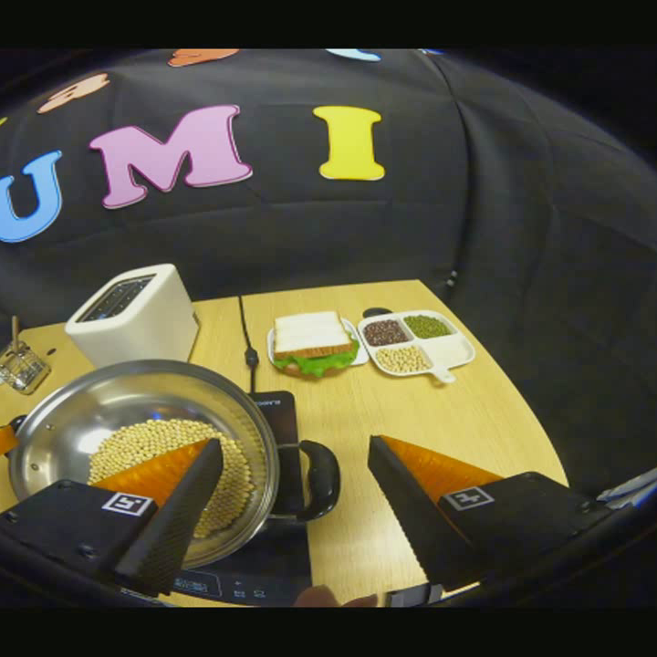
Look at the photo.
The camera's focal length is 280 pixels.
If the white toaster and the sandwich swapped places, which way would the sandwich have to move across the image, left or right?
left

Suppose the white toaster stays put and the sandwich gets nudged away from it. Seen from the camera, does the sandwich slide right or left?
right

